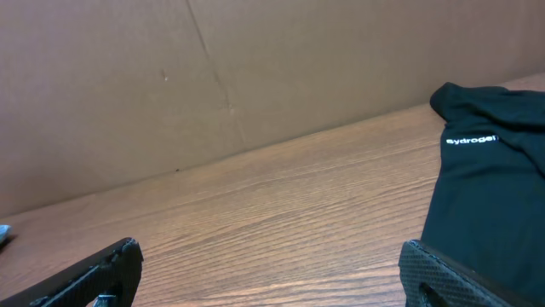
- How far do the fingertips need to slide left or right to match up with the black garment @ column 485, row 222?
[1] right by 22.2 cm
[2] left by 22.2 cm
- [1] right by 22.2 cm
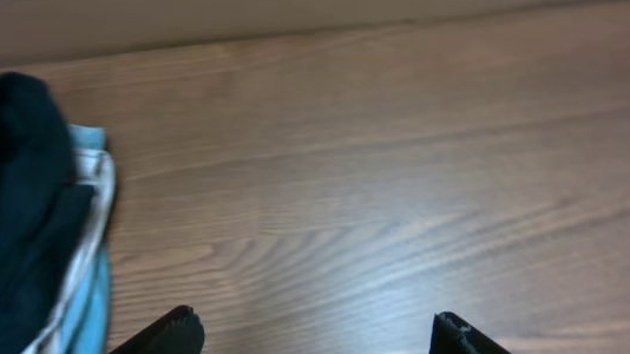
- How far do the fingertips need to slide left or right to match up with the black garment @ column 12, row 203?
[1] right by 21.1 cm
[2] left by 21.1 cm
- [2] left by 21.1 cm
